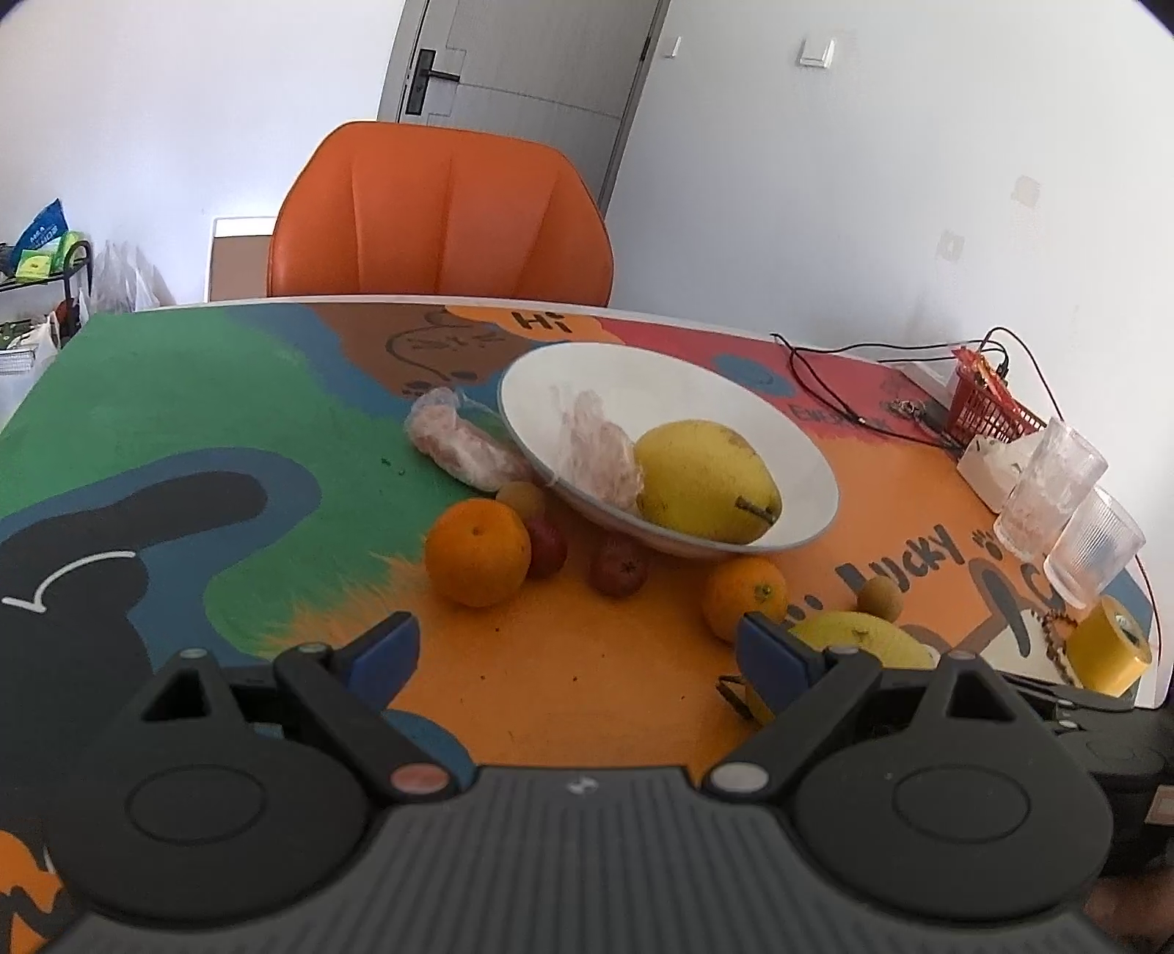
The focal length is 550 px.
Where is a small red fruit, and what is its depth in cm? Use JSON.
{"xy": [621, 561], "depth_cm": 23.2}
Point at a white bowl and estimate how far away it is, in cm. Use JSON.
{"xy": [646, 389], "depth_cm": 37.2}
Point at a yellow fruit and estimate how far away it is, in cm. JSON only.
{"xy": [706, 481], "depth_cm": 22.8}
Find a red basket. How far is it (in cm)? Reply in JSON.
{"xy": [984, 409], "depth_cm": 56.1}
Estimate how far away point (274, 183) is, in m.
1.35
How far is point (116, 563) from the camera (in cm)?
17.1
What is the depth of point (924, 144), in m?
0.76
